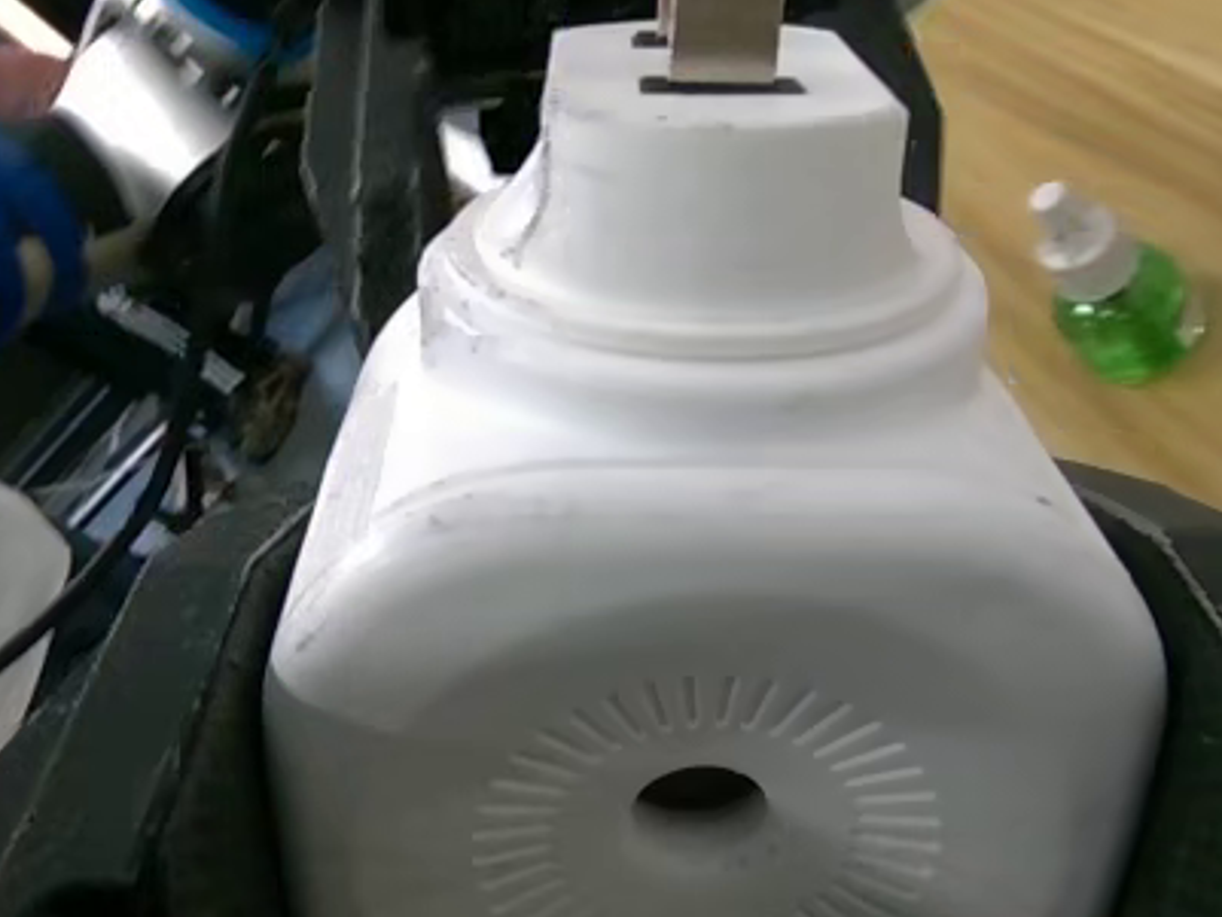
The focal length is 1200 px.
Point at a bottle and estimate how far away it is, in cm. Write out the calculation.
Location: (1129, 309)
Endpoints: (1055, 320), (1147, 245)
Size in the image = √((1147 - 1055)² + (320 - 245)²) = 119 px
True size ≈ 3.8 cm
Distance from the camera = focal length · true size / size in the image = 1200 · 3.8 / 119 = 38.3 cm
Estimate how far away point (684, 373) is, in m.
0.068
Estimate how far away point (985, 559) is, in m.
0.066
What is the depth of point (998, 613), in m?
0.067
